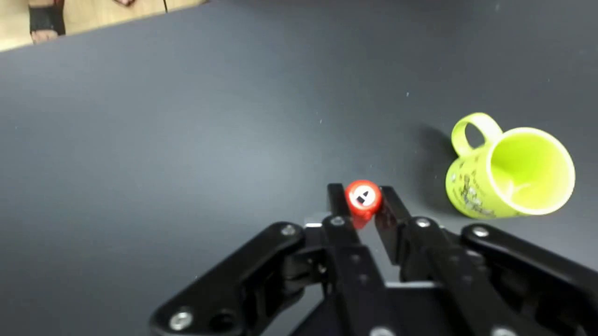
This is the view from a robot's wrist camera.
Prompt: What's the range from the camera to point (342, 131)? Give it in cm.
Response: 43.8 centimeters

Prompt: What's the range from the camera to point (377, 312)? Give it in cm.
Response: 7.5 centimeters

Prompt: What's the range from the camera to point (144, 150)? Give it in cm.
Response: 42.6 centimeters

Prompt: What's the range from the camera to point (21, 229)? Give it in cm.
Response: 40.3 centimeters

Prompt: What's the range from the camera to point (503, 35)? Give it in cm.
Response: 47.3 centimeters

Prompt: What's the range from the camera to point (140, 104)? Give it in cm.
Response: 43.8 centimeters

